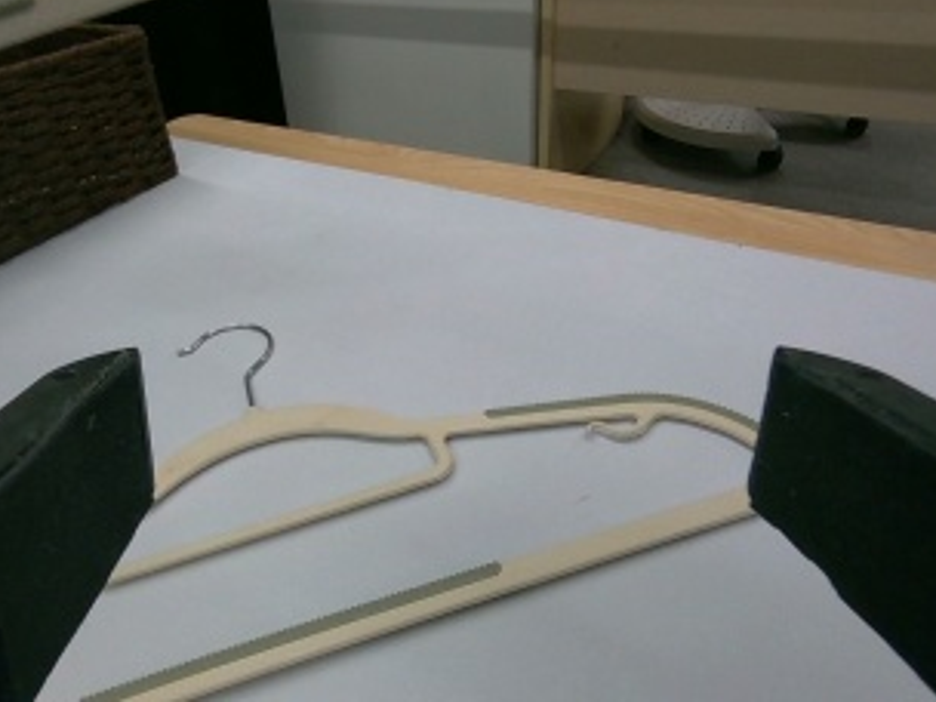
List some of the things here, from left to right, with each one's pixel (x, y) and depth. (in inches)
beige clothes hanger: [623, 417]; 11.6 in
beige clothes hanger: [629, 417]; 11.6 in
white office chair base: [728, 127]; 67.2 in

